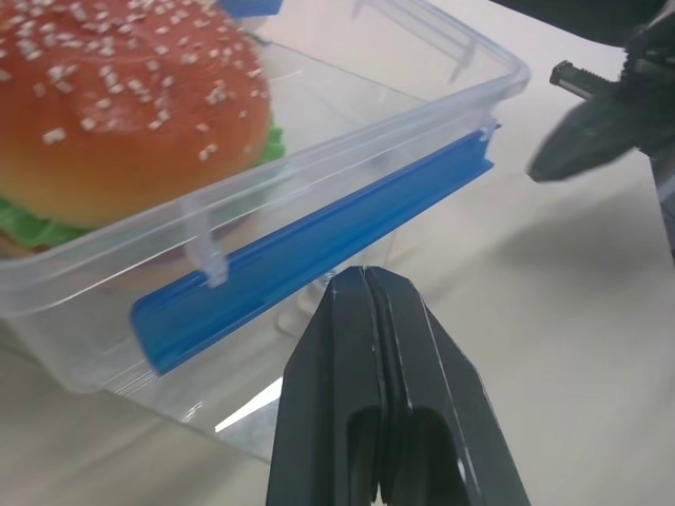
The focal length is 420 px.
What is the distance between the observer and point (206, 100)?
0.13 m

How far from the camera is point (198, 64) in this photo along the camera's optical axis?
5.03 inches

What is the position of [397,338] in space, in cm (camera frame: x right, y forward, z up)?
(1.0, 6.8, -1.4)

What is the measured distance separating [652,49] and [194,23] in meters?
0.20

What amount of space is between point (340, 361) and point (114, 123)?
3.59 inches

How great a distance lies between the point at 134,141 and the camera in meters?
0.11

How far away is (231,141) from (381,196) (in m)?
0.05

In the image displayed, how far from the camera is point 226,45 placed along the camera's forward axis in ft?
0.46

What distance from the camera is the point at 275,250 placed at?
0.411ft

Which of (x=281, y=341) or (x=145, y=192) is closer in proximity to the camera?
(x=145, y=192)

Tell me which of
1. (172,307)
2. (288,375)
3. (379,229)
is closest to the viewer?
(288,375)

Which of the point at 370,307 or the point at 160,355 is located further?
the point at 160,355

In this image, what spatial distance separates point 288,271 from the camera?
12.8cm

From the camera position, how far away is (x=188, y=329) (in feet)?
0.36

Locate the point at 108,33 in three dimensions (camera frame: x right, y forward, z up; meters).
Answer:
(-0.067, 0.120, 0.065)

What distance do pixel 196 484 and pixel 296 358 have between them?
10.3 centimetres

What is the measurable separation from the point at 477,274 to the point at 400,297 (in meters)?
0.17

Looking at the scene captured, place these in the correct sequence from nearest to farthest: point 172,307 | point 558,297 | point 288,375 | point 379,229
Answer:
point 288,375, point 172,307, point 379,229, point 558,297

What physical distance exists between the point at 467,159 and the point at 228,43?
0.10 m

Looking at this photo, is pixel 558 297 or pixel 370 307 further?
pixel 558 297

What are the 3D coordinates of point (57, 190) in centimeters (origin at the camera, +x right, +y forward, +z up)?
(-7.7, 11.3, 1.8)

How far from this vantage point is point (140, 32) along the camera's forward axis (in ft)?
0.41

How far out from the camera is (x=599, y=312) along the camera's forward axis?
23.4cm
